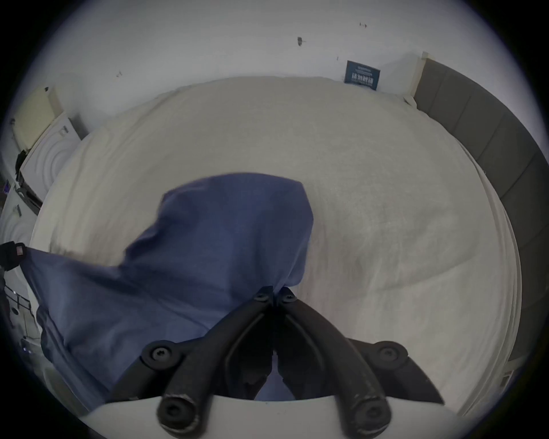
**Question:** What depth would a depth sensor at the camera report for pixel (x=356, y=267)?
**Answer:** 13.3 centimetres

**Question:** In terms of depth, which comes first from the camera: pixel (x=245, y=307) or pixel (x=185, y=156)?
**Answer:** Pixel (x=245, y=307)

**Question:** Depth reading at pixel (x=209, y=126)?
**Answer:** 25.5 centimetres

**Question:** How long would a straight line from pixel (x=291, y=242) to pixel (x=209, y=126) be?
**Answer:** 26.3 centimetres

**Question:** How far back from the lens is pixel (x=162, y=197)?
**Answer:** 17.5 centimetres

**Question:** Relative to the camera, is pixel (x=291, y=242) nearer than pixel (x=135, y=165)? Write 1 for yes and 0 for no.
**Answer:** 1

